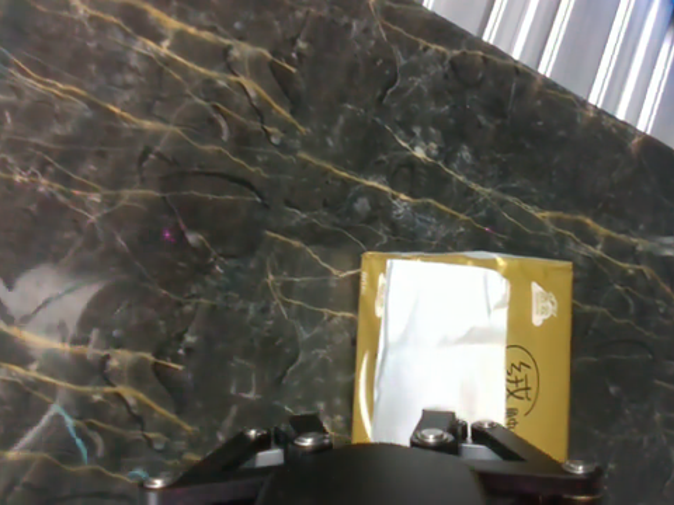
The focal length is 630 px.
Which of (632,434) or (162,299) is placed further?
(632,434)

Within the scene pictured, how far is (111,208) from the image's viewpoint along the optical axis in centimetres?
27.6

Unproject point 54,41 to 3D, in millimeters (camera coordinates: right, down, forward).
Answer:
(-114, -86, 267)

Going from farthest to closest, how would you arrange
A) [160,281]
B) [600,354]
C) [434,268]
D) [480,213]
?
[600,354], [480,213], [160,281], [434,268]

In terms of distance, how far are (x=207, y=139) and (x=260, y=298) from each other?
0.075 m

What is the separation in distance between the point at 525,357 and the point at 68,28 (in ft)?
0.779

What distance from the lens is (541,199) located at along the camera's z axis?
34.6cm

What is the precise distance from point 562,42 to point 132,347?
276mm

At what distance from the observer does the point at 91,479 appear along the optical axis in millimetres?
276

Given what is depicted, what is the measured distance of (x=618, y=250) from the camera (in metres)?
0.364

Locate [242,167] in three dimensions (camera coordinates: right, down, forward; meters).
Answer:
(-0.043, -0.039, 0.293)

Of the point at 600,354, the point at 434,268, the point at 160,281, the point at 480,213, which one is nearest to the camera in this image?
the point at 434,268

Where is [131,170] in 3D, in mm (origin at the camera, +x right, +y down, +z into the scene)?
(-87, -35, 278)

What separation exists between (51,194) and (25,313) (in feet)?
0.161

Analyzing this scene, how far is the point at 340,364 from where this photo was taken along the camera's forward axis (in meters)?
0.310

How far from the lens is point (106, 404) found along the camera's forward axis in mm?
277

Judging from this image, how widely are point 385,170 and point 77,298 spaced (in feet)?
0.493

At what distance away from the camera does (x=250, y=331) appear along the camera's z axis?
29.6cm

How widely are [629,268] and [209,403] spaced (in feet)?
0.820

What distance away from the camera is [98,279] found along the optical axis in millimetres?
275

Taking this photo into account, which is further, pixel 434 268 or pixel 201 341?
pixel 201 341

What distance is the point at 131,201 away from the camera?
0.912 ft

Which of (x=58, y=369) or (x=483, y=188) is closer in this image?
(x=58, y=369)
